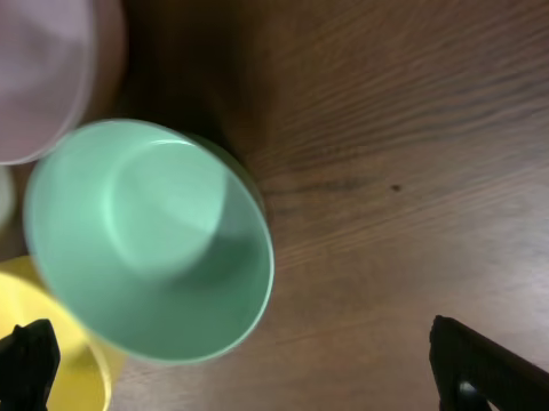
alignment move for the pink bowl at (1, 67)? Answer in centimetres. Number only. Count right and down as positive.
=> (-13.3, -5.5)
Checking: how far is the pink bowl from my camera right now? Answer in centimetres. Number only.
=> 20.8
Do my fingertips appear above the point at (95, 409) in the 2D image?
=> yes
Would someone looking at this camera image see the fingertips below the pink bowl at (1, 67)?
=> yes
